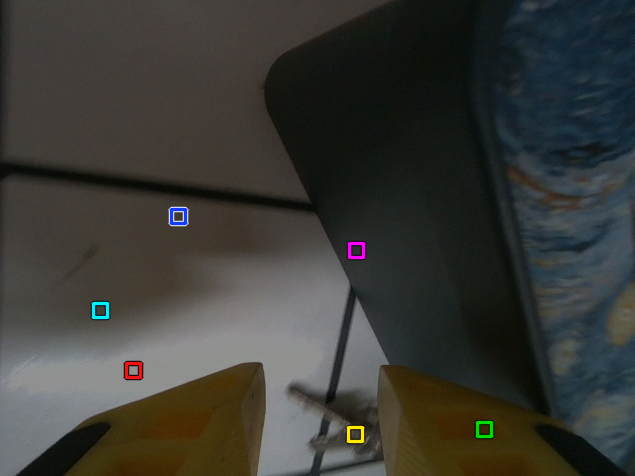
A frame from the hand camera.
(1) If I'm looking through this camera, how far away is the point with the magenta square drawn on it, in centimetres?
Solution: 10.8 cm.
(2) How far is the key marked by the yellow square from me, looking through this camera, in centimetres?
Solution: 15.0 cm.
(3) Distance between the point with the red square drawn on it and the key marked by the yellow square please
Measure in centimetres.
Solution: 8.7 cm.
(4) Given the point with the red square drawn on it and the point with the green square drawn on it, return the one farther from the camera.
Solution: The point with the red square drawn on it.
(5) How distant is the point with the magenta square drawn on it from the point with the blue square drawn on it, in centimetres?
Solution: 4.9 cm.
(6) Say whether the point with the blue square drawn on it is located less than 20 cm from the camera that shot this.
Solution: Yes.
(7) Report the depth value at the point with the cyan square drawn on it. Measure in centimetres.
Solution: 10.1 cm.
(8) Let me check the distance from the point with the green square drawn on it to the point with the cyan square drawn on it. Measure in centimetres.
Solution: 9.3 cm.
